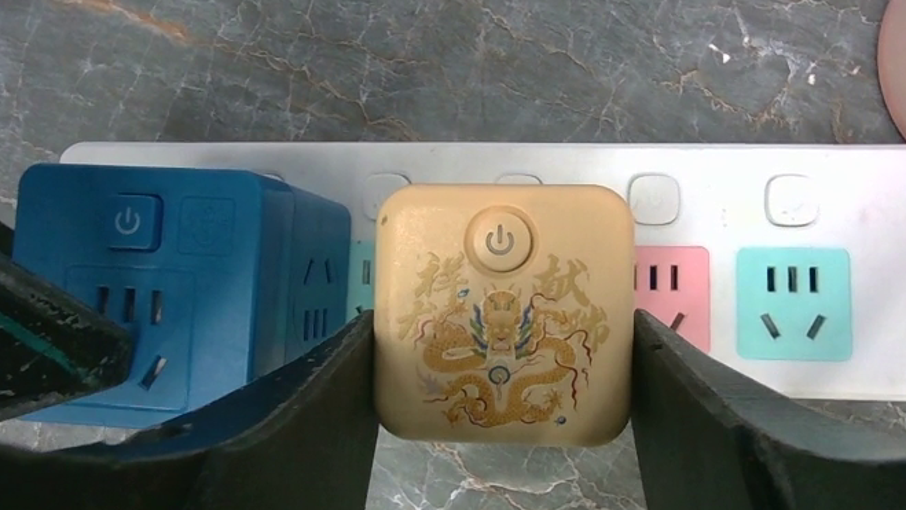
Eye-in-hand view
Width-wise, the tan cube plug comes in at 0.05 m.
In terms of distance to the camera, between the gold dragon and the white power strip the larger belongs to the white power strip.
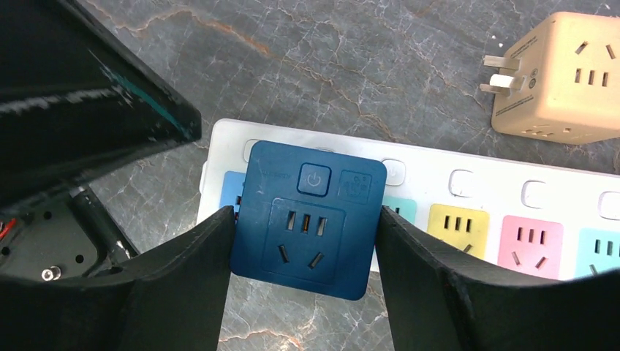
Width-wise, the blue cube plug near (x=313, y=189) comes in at 0.06 m.
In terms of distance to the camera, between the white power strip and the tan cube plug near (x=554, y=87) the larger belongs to the white power strip.
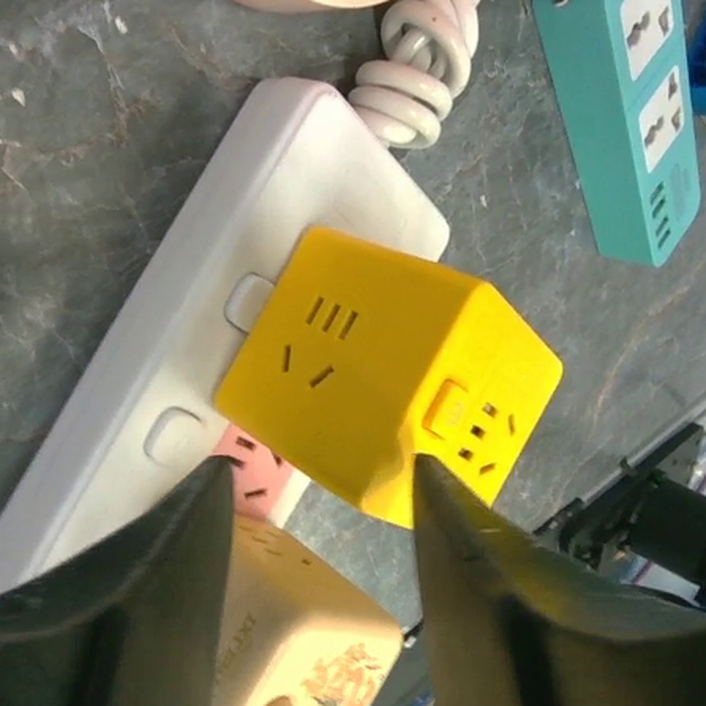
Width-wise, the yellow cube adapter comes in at 0.06 m.
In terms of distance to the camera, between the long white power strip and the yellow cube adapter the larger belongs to the long white power strip.
